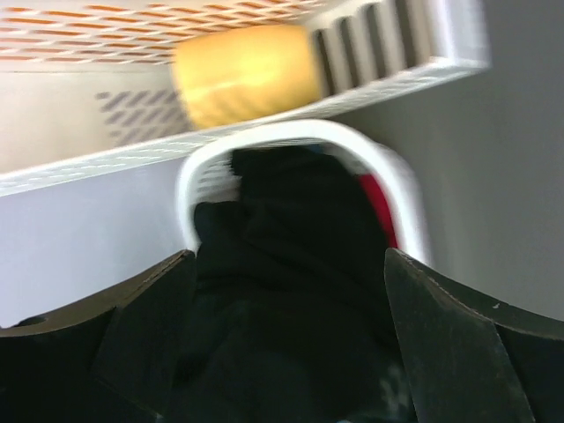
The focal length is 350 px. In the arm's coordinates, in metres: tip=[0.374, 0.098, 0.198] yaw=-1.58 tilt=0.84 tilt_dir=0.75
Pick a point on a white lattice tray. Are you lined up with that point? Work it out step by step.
White lattice tray: at (91, 107)
Where the gripper would land if it went straight down: (422, 183)
Error right in the picture ≈ -0.218 m
Error up in the picture ≈ 0.064 m
Picture right, in the arm's axes = (cos(yaw), sin(yaw)) = (cos(-1.58), sin(-1.58)) = (-0.009, -1.000)
Picture up, in the arm's axes = (-sin(yaw), cos(yaw)) = (1.000, -0.009)
Move = error right * picture right + error up * picture up = -0.218 * (-0.009, -1.000) + 0.064 * (1.000, -0.009) = (0.066, 0.217) m
New position = tip + move = (0.374, 0.098) + (0.066, 0.217) = (0.440, 0.315) m
Distance to move = sqrt(0.066^2 + 0.217^2) = 0.227 m
Lined up (within 0.02 m)? 0.227 >= 0.02, so no
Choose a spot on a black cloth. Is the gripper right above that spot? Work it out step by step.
Black cloth: at (320, 255)
Where the gripper would land if it went straight down: (422, 183)
Error right in the picture ≈ -0.047 m
Error up in the picture ≈ -0.047 m
Picture right, in the arm's axes = (cos(yaw), sin(yaw)) = (cos(-1.58), sin(-1.58)) = (-0.009, -1.000)
Picture up, in the arm's axes = (-sin(yaw), cos(yaw)) = (1.000, -0.009)
Move = error right * picture right + error up * picture up = -0.047 * (-0.009, -1.000) + (-0.047) * (1.000, -0.009) = (-0.047, 0.047) m
New position = tip + move = (0.374, 0.098) + (-0.047, 0.047) = (0.327, 0.145) m
Distance to move = sqrt((-0.047)^2 + 0.047^2) = 0.066 m
Lined up (within 0.02 m)? 0.066 >= 0.02, so no
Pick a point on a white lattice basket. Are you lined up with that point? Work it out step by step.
White lattice basket: at (206, 180)
Where the gripper would land if it went straight down: (422, 183)
Error right in the picture ≈ -0.179 m
Error up in the picture ≈ -0.006 m
Picture right, in the arm's axes = (cos(yaw), sin(yaw)) = (cos(-1.58), sin(-1.58)) = (-0.009, -1.000)
Picture up, in the arm's axes = (-sin(yaw), cos(yaw)) = (1.000, -0.009)
Move = error right * picture right + error up * picture up = -0.179 * (-0.009, -1.000) + (-0.006) * (1.000, -0.009) = (-0.004, 0.179) m
New position = tip + move = (0.374, 0.098) + (-0.004, 0.179) = (0.370, 0.277) m
Distance to move = sqrt((-0.004)^2 + 0.179^2) = 0.179 m
Lined up (within 0.02 m)? 0.179 >= 0.02, so no
